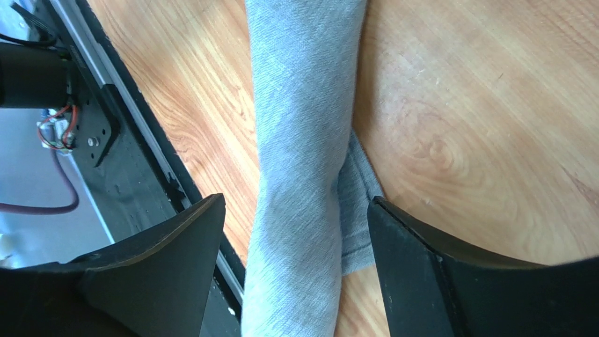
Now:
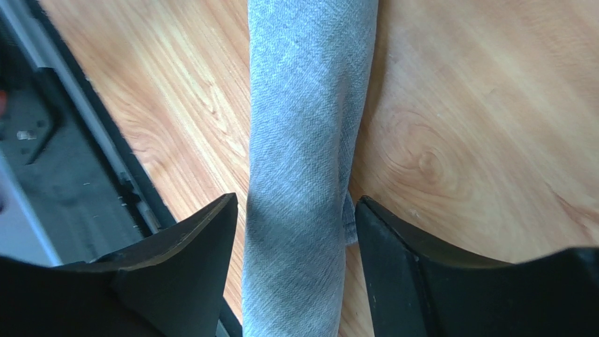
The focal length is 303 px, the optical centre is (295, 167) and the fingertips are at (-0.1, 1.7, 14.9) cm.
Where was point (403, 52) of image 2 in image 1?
[408, 45]
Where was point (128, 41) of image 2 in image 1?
[170, 55]
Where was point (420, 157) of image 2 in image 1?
[430, 145]
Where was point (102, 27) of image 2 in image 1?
[150, 45]
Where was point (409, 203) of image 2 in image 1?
[422, 191]
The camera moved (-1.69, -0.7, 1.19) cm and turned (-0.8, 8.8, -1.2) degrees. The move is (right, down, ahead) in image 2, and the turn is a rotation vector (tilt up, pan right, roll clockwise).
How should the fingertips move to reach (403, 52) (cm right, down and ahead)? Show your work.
Match in image 1: (408, 45)
Lens distortion: small
Without the rotation = (408, 45) rotated by (0.8, -8.8, 1.2) degrees = (360, 47)
Shift in x = 360 - 403 = -43 px
Pixels from centre = 360 - 295 = 65 px
Depth = (focal length * move right - pixels from centre * move ahead) / shift = (303 * (-1.69) - 65 * 1.19) / (-43) = (-512.07 - 77.35) / (-43) = -589.42 / (-43) = 13.7 cm
Right of the camera = (x - centre x) * depth / focal length = (403 - 295) * 13.7 / 303 = 4.9 cm
Down from the camera = (y - centre y) * depth / focal length = (52 - 167) * 13.7 / 303 = -5.2 cm
Offset = (right, down, depth) - fingertips = (4.9, -5.2, 13.7) - (-0.1, 1.7, 14.9) = (5.0, -6.9, -1.2) cm
Would closing now pinch that exact spot? no
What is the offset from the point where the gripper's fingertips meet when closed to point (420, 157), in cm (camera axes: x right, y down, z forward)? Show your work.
Match in image 1: (430, 145)
Lens distortion: small
Without the rotation = (430, 145) rotated by (0.8, -8.8, 1.2) degrees = (378, 144)
Shift in x = 378 - 420 = -42 px
Pixels from centre = 378 - 295 = 83 px
Depth = (focal length * move right - pixels from centre * move ahead) / shift = (303 * (-1.69) - 83 * 1.19) / (-42) = (-512.07 - 98.77) / (-42) = -610.84 / (-42) = 14.5 cm
Right of the camera = (x - centre x) * depth / focal length = (420 - 295) * 14.5 / 303 = 6.0 cm
Down from the camera = (y - centre y) * depth / focal length = (157 - 167) * 14.5 / 303 = -0.5 cm
Offset = (right, down, depth) - fingertips = (6.0, -0.5, 14.5) - (-0.1, 1.7, 14.9) = (6.1, -2.2, -0.4) cm
Would closing now pinch that exact spot? no
